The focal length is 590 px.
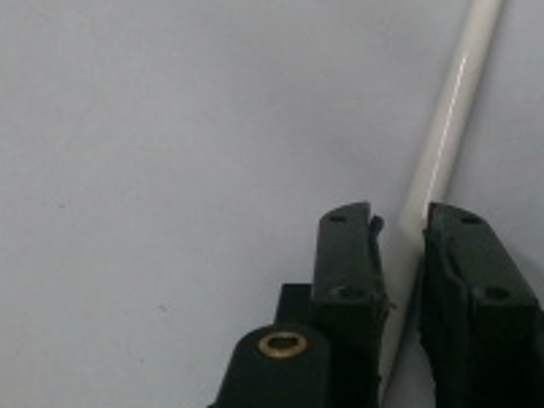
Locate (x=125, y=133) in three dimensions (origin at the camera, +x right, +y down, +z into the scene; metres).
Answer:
(-0.030, -0.015, 0.128)

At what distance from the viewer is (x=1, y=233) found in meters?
0.13

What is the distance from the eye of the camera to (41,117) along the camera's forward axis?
0.437 ft

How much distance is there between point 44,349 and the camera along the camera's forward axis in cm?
11.7

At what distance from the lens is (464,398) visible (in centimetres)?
6.8

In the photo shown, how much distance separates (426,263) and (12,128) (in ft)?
0.31

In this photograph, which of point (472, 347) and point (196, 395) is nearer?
point (472, 347)

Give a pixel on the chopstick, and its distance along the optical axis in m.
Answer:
[461,85], 0.119 m

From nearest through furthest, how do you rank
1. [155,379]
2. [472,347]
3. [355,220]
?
[472,347]
[355,220]
[155,379]

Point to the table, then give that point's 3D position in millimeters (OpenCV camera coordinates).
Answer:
[36,60], at (-52, -32, 138)

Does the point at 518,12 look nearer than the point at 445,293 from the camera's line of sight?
No

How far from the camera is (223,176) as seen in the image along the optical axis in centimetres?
12.2

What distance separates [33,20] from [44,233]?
52 millimetres

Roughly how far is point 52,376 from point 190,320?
28 millimetres

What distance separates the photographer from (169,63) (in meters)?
0.13

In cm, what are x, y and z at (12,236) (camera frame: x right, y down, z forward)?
(-5.2, 0.7, 12.6)

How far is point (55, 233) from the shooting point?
0.12m

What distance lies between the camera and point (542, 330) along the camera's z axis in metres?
0.07

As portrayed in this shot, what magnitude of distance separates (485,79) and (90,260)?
88 millimetres
